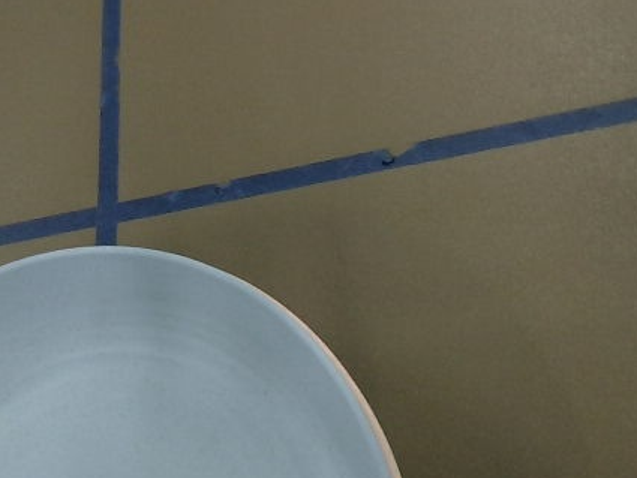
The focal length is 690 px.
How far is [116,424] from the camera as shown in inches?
9.68

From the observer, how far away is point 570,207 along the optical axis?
0.844ft

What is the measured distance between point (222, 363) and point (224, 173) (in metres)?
0.095

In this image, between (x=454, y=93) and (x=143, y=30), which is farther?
(x=143, y=30)

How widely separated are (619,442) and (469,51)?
166 millimetres

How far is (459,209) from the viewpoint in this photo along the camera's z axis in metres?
0.268

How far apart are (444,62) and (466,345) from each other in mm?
123

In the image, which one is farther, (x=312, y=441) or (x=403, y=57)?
(x=403, y=57)

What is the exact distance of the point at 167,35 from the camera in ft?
1.120

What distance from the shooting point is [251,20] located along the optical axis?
33.2 cm

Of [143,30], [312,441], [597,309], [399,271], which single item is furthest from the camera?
[143,30]

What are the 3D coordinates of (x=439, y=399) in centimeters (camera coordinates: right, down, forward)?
(4.3, 5.7, 24.3)

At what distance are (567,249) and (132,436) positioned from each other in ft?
0.559

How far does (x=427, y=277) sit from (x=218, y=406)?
91 millimetres

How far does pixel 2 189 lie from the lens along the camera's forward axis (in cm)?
33.1

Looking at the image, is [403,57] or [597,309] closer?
[597,309]

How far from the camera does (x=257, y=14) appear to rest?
1.089 feet

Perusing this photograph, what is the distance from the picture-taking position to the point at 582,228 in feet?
0.831

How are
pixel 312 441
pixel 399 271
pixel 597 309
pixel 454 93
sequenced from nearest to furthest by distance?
pixel 312 441 → pixel 597 309 → pixel 399 271 → pixel 454 93

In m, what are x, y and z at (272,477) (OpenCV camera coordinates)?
(-0.016, 0.079, 0.227)

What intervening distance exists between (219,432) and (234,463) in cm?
1.2

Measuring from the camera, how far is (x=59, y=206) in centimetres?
31.8

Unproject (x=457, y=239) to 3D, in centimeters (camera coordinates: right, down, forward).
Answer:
(5.3, 0.0, 26.4)
